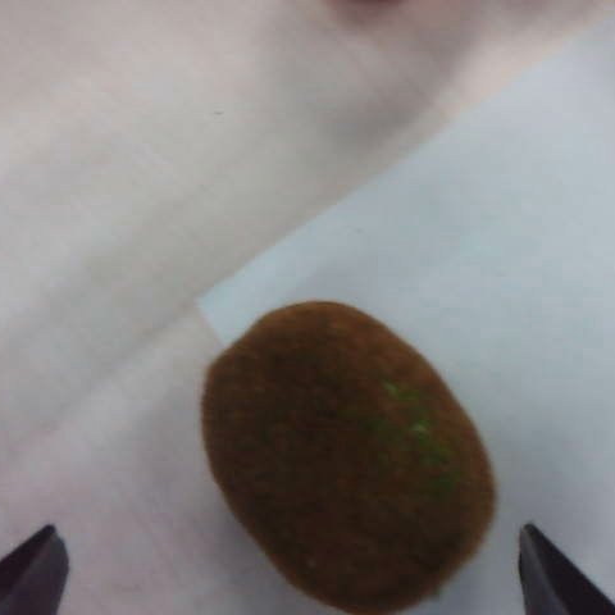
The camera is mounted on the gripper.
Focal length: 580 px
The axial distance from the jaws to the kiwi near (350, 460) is two centimetres.
